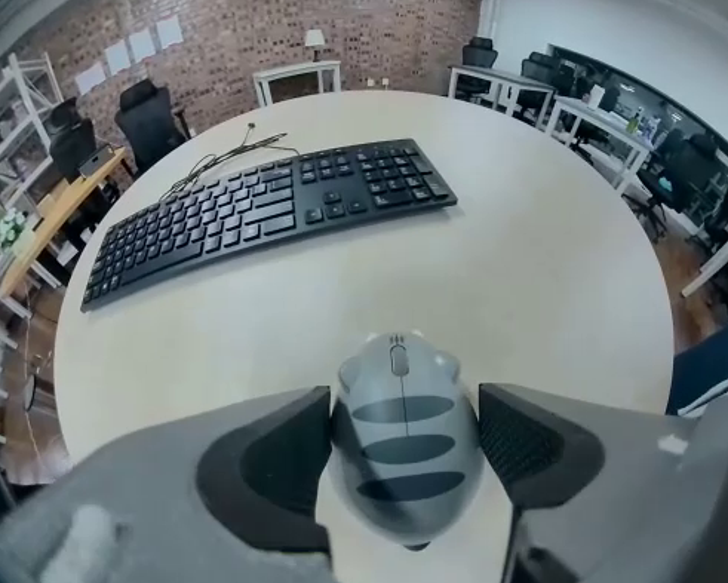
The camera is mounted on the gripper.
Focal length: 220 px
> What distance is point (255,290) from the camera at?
16.0 cm
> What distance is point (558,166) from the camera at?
24.8 cm
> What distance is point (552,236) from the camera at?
16.8 cm
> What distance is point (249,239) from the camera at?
17.4 cm
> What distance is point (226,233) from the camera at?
18.2 cm
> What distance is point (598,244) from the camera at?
15.9 cm
